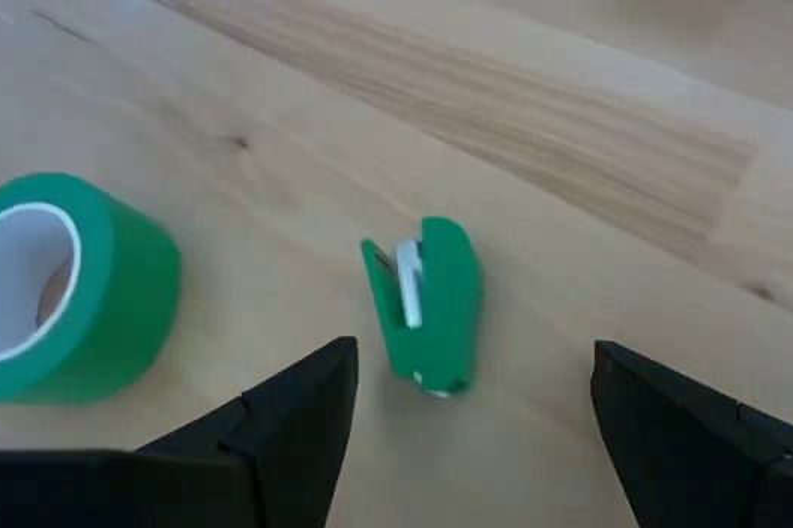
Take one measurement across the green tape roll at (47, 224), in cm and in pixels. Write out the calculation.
Physical size ≈ 6.1 cm
Edges: (60, 174), (60, 402)
Size in the image = 402 − 174 = 228 px
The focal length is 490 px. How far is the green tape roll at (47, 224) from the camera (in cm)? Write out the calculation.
Depth = focal length × physical size ÷ size in the image = 490 × 6.1 ÷ 228 = 13.1 cm
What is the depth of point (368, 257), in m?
0.124
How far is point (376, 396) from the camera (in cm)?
12.1
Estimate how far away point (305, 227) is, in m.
0.141
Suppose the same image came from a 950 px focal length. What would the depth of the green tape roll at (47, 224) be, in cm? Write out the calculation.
Depth = focal length × physical size ÷ size in the image = 950 × 6.1 ÷ 228 = 25.4 cm
